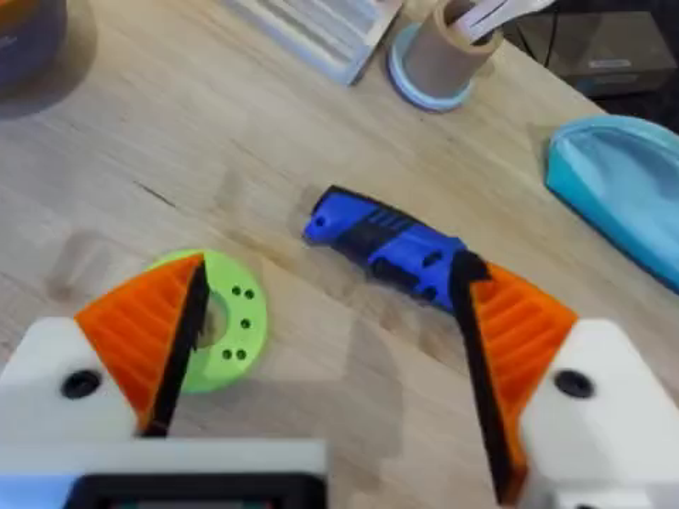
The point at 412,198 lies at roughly 0.417 m from the camera.
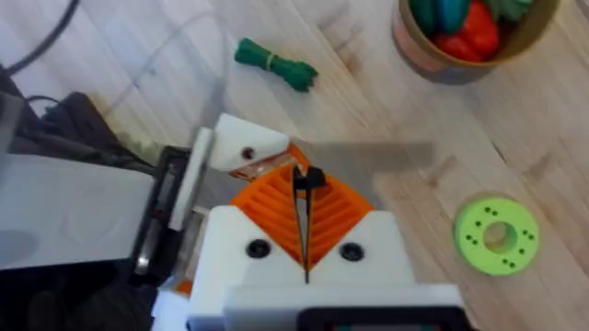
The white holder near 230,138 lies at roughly 0.237 m from the camera.
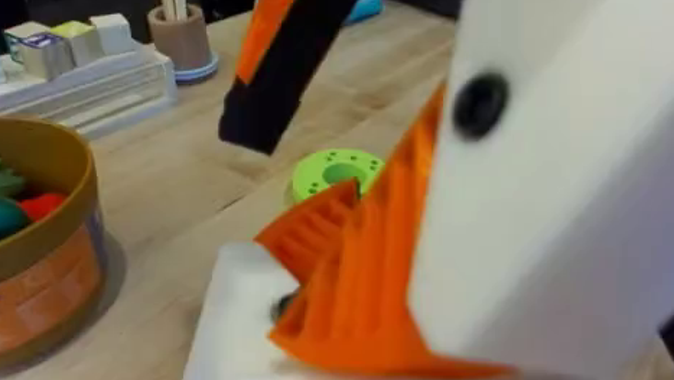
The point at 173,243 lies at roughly 0.402 m from the camera.
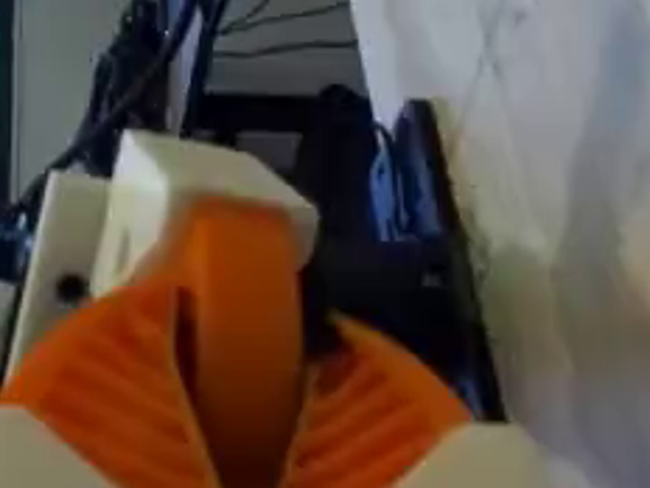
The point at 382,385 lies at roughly 0.171 m from the camera.
